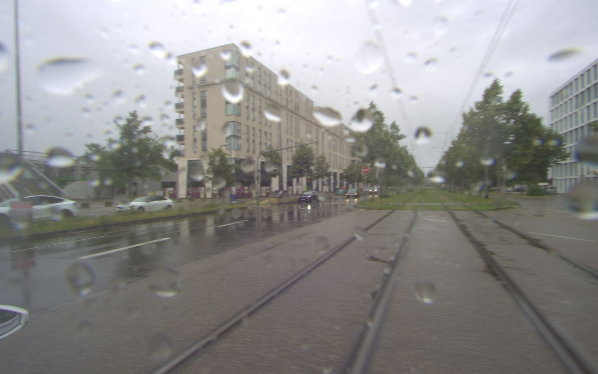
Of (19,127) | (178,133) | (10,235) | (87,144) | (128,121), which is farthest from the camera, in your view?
(87,144)

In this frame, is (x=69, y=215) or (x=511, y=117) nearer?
(x=69, y=215)

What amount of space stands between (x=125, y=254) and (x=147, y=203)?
16.8 m

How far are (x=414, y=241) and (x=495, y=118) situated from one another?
74.5 feet

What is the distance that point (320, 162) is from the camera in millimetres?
53619

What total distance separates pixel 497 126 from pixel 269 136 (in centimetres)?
4401

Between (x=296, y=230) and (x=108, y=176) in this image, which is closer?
(x=296, y=230)

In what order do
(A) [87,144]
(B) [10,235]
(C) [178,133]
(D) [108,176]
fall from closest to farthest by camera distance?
(B) [10,235], (D) [108,176], (C) [178,133], (A) [87,144]

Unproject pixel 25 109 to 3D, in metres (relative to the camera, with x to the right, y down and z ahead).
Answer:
(-11.17, -3.27, 12.46)

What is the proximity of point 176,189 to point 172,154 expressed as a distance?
2272 centimetres

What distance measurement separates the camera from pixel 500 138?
26512 millimetres

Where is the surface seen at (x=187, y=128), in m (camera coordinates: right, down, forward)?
(-20.58, -11.33, 56.04)

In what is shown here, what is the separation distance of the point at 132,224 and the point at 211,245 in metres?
10.1

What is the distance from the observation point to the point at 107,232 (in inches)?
583

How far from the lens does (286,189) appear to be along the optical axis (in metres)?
70.7

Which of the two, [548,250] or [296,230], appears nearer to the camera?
[548,250]

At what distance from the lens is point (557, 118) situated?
75688mm

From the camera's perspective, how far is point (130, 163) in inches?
728

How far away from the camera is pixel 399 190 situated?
59009 mm

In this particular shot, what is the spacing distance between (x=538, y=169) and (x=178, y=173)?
205 feet

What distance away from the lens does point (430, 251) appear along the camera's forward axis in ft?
23.2

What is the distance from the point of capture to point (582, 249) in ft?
23.6

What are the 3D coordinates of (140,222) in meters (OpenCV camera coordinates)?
(-8.67, 1.55, 16.64)
